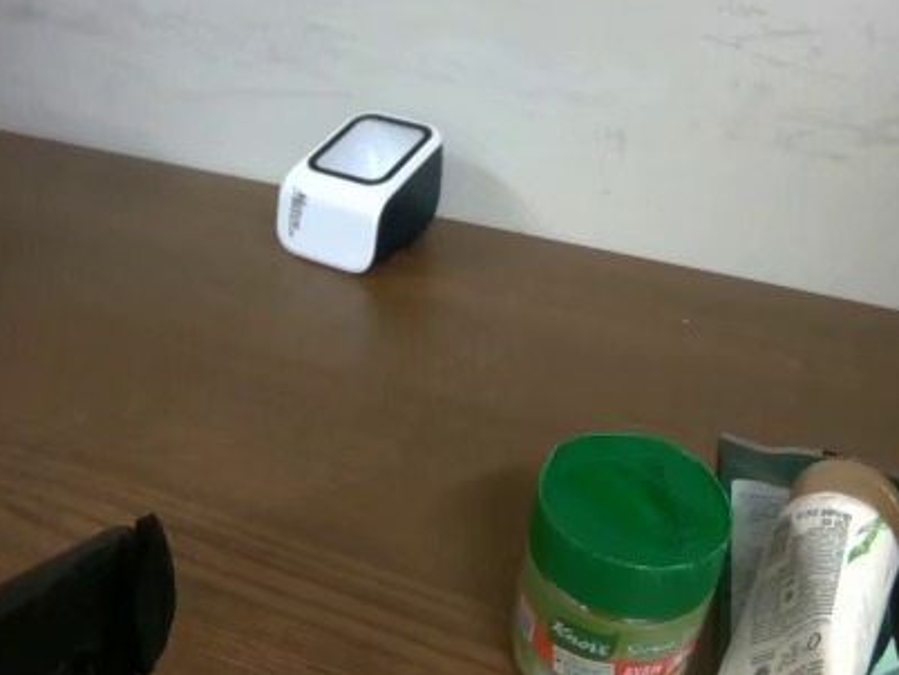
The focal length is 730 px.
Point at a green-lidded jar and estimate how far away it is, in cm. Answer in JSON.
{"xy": [631, 575], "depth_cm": 21.7}
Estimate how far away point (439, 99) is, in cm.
62.3
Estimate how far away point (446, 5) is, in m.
0.59
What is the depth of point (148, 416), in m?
0.38
